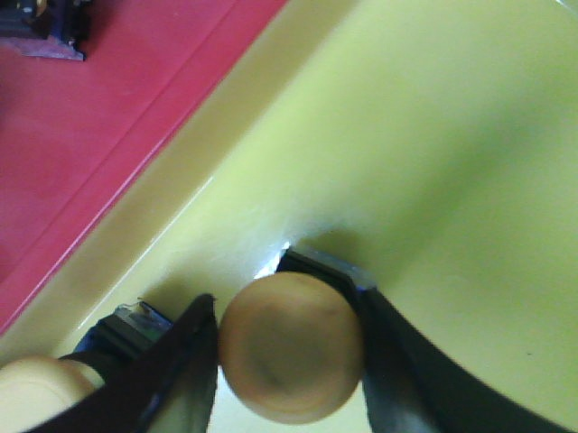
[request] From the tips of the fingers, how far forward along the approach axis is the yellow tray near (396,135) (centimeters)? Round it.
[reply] 8 cm
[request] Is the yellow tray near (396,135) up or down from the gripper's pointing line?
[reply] up
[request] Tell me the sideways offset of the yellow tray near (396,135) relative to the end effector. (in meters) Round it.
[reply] right 0.04 m
